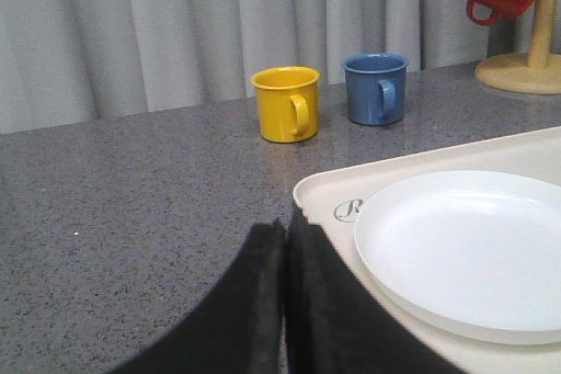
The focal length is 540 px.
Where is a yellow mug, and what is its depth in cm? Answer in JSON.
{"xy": [286, 88], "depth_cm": 57.6}
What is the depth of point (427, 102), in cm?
69.8
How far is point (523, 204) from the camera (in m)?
0.44
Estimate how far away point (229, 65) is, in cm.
76.3
